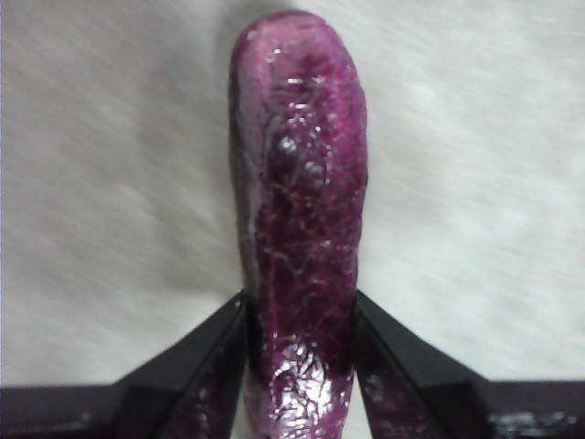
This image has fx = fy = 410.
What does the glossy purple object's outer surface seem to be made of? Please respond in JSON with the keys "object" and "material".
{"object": "glossy purple object", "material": "smooth, shiny material resembling plastic or vegetable skin"}

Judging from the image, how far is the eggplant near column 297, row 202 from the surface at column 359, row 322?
Estimated: 36 mm.

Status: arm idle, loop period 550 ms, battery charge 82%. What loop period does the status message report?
The status message reports a loop period of 550 ms.

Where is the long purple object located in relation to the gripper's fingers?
The long purple object is between the two fingers of the gripper.

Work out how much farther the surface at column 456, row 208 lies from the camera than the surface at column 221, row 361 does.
64 mm behind.

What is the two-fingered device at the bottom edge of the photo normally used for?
It is normally used for grasping and holding objects.

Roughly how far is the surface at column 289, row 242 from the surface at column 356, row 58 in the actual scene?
Straight line: 82 mm.

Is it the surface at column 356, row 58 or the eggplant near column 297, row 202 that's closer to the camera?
It's the eggplant near column 297, row 202.

